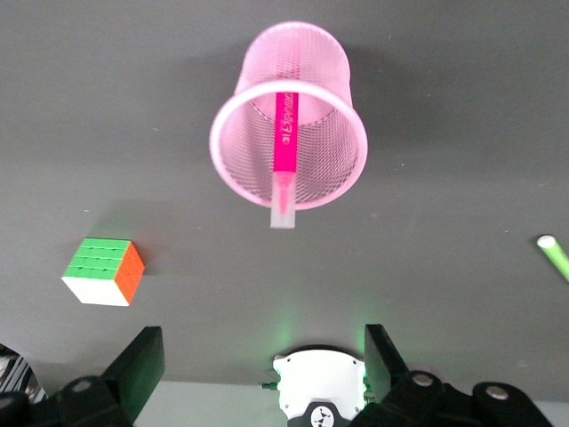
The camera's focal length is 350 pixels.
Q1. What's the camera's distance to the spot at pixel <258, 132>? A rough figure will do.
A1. About 26 cm

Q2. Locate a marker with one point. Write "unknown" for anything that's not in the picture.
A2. <285, 143>

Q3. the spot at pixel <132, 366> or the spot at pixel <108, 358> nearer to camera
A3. The spot at pixel <132, 366>

